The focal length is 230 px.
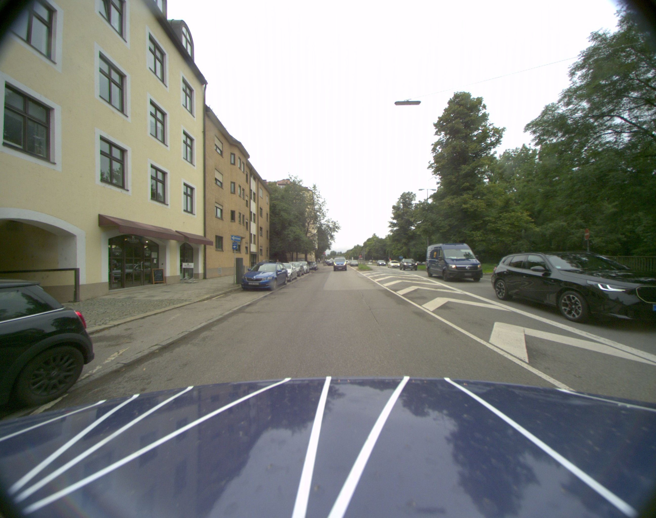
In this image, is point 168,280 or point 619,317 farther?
point 168,280

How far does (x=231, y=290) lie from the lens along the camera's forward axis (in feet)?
39.2

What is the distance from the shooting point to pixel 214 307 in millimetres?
8405

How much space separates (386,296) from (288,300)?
4.32 metres

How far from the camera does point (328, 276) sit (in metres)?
23.5

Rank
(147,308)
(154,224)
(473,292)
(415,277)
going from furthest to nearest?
(415,277) > (154,224) > (473,292) > (147,308)

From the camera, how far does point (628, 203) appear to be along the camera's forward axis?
9783 mm

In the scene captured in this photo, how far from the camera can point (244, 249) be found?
25851 millimetres

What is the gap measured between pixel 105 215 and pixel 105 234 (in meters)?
0.78

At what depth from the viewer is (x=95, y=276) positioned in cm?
898

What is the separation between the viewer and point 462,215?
28106 mm

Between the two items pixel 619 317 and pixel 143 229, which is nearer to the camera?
pixel 619 317

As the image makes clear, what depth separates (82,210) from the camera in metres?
8.56

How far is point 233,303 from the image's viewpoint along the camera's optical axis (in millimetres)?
9059

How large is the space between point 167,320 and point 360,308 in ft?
19.2

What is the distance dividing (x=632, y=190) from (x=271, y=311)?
1583 centimetres

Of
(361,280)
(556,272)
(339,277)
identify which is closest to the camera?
(556,272)

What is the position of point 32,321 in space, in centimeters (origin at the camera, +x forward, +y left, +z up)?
(262, 338, -68)

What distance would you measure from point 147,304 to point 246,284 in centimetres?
394

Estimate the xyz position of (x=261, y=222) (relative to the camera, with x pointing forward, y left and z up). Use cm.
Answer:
(3262, 964, 548)

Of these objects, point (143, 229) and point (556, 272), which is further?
point (143, 229)

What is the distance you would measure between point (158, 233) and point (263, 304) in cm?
697

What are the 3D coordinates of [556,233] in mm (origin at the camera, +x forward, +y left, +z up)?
(40119, -39597, 4941)
